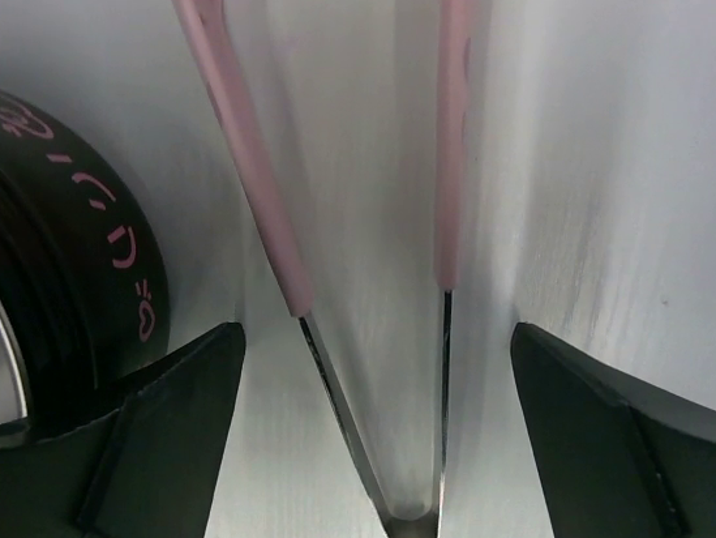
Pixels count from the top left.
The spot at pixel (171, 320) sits 15cm from the camera.
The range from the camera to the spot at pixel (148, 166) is 14cm.
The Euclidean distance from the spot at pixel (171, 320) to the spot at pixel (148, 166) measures 4cm.
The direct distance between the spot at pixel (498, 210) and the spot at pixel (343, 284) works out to 5cm.
